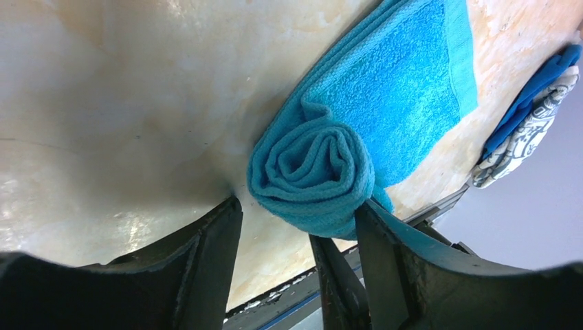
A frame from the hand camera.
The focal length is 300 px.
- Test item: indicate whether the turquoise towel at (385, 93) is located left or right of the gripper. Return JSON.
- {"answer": "right"}
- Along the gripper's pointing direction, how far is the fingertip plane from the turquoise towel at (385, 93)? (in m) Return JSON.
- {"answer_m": 0.045}
